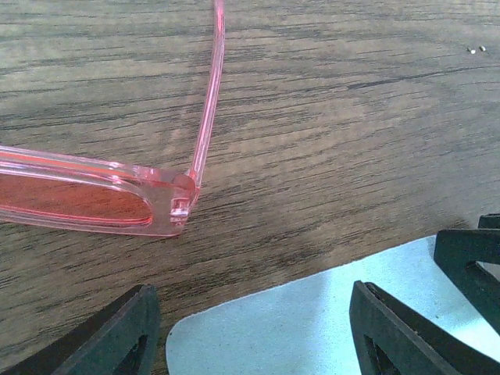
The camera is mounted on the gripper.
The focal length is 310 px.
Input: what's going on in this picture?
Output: a pair of translucent pink glasses, only partly in view, sits on a wood-grain surface near a light blue cloth-like item, with black gripper parts at the edges.
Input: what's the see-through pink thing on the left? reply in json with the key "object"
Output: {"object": "glasses"}
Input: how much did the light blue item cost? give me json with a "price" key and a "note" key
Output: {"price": null, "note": "can't tell the price from a photo"}
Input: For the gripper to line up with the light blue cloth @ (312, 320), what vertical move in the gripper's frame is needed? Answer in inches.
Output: down: 0.7 inches
